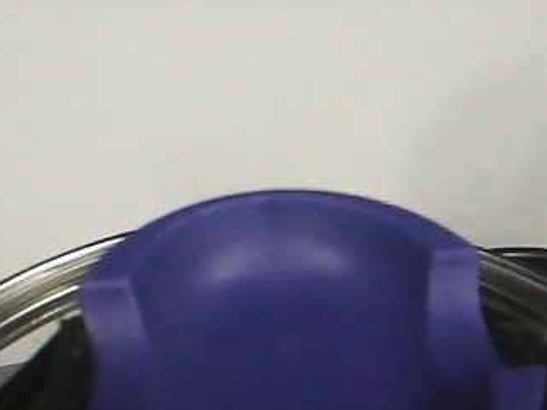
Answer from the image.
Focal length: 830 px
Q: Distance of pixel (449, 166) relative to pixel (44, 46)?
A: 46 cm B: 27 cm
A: B
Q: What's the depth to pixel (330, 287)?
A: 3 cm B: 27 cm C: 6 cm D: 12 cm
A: D
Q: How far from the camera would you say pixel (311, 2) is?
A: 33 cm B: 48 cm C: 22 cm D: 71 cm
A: B
